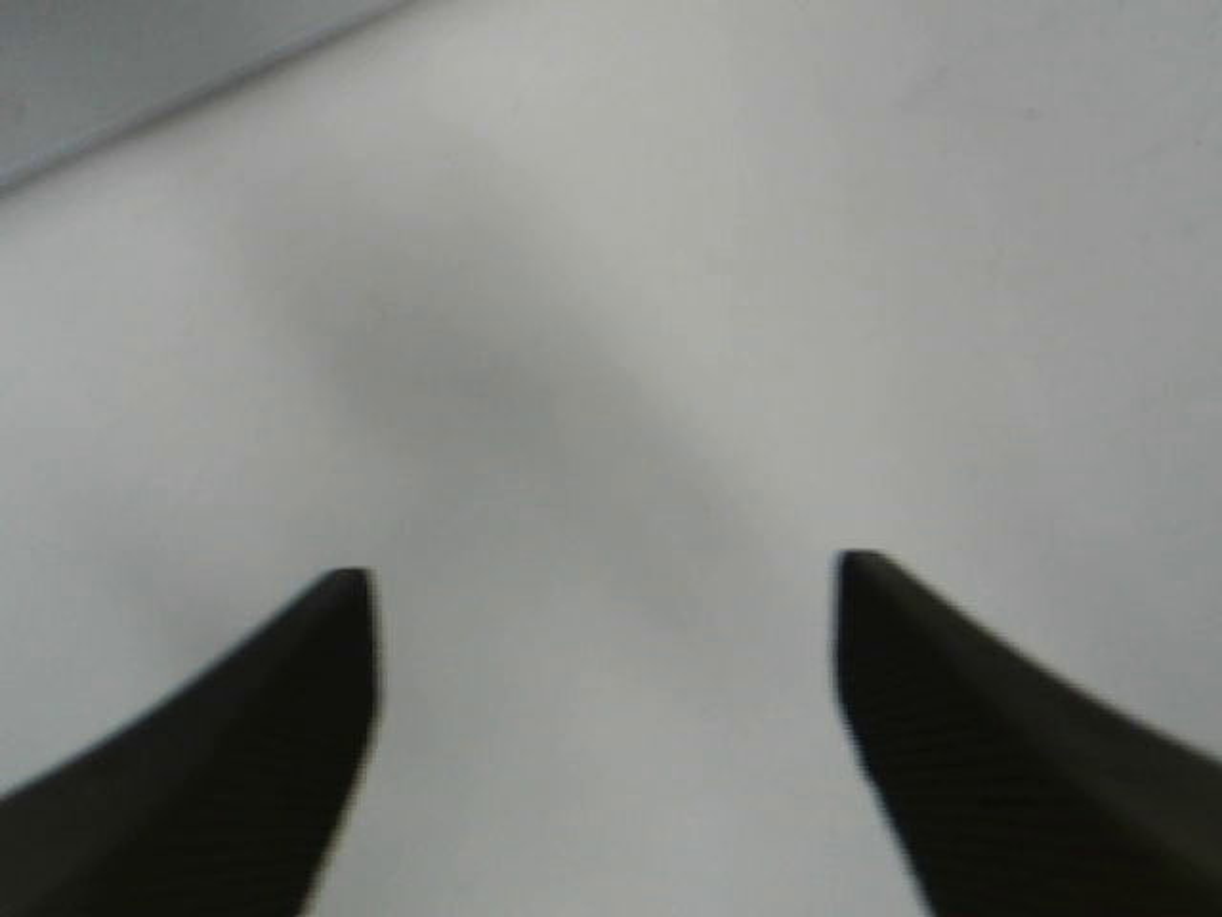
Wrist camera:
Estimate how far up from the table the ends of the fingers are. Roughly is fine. The drop is 117 mm.
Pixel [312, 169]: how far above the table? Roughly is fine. It's 0 mm up.
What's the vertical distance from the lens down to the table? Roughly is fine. The camera is at 239 mm.
